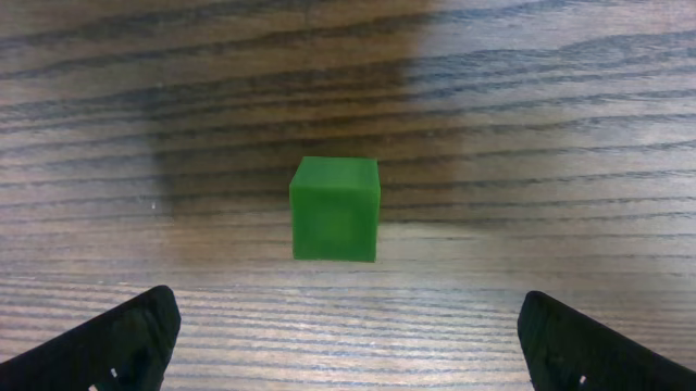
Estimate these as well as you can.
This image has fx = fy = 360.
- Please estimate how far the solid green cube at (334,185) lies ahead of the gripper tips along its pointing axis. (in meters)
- 0.021 meters
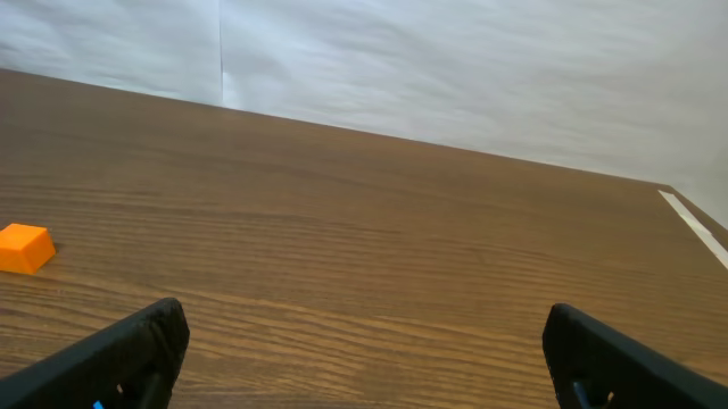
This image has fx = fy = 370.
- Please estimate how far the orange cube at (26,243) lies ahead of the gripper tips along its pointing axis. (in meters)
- 0.131 meters
